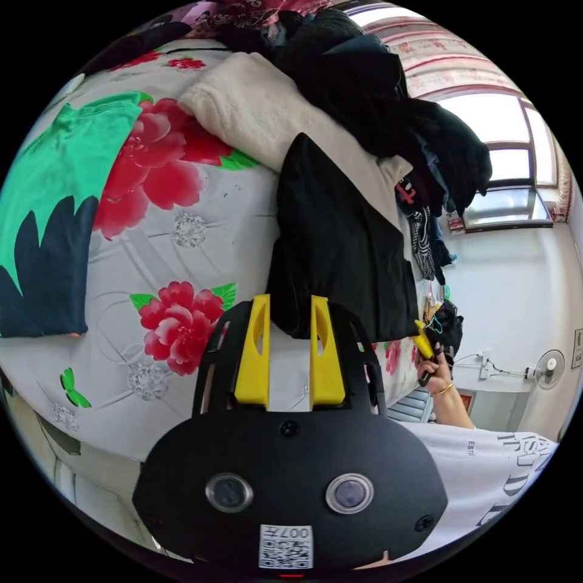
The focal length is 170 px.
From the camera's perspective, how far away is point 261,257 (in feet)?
0.615

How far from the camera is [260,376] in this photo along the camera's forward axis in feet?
0.224

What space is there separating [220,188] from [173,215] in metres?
0.059

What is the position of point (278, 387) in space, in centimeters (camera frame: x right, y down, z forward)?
(-1.8, 10.9, 18.8)

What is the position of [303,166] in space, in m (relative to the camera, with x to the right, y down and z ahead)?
(0.014, -0.169, 0.184)

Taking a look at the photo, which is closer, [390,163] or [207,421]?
[207,421]

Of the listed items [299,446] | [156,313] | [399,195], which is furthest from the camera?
[399,195]

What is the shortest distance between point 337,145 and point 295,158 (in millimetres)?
149

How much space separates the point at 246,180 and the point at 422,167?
20.79 inches

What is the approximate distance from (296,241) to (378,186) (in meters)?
0.321

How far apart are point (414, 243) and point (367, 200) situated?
1.627 feet

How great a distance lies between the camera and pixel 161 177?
0.113m

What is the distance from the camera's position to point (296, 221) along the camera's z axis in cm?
18.0

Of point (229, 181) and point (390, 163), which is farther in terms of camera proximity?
point (390, 163)

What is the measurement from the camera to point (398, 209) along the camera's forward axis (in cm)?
57.4

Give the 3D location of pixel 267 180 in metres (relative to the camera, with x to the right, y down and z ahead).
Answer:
(-0.033, -0.150, 0.190)

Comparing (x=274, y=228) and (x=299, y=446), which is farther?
(x=274, y=228)

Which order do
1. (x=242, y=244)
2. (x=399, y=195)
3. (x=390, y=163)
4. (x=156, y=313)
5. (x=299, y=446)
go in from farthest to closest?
1. (x=399, y=195)
2. (x=390, y=163)
3. (x=242, y=244)
4. (x=156, y=313)
5. (x=299, y=446)

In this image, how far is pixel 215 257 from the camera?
15.5 centimetres

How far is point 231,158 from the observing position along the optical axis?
0.516 feet

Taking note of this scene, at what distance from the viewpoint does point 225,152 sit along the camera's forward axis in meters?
0.152

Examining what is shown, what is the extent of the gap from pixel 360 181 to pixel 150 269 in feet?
1.226

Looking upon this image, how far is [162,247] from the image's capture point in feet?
0.403
